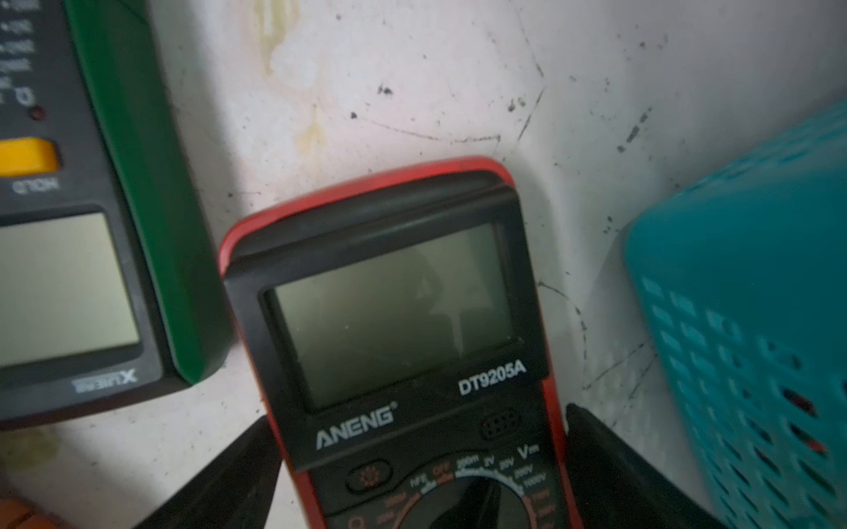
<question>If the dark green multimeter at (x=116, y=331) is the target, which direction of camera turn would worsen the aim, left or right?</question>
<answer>right</answer>
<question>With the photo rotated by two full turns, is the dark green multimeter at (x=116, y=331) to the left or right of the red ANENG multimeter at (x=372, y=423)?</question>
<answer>left</answer>
